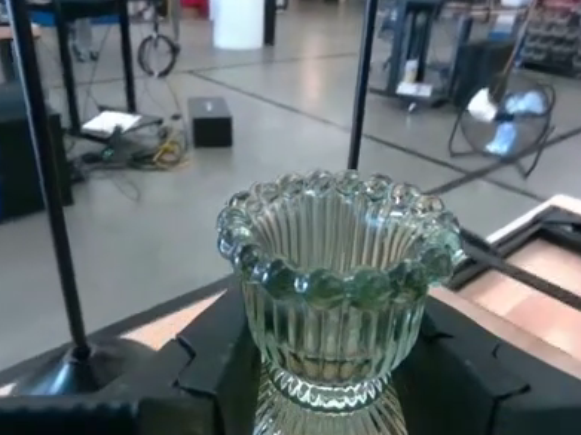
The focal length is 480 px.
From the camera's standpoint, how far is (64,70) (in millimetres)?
2876

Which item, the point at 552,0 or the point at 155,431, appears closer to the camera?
the point at 155,431

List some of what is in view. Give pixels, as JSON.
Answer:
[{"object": "ribbed pale-green glass holder", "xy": [338, 265]}]

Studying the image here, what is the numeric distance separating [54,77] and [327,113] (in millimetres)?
2072

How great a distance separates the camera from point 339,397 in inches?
3.36

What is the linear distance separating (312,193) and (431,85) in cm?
460.5

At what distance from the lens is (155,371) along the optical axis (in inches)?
2.56

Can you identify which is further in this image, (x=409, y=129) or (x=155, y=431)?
(x=409, y=129)

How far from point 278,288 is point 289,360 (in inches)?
0.67

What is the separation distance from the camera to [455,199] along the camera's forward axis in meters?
2.766

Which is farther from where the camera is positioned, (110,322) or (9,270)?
(9,270)

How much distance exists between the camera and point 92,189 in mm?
2651

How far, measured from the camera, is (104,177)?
2775 mm

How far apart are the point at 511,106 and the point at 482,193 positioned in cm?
69.4

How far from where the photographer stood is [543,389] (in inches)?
2.40

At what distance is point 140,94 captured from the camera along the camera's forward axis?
3717 mm

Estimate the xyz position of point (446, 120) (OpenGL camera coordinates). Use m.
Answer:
(1.293, 0.803, -4.023)

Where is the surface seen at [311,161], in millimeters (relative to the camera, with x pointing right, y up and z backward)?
(133, 371, -3170)
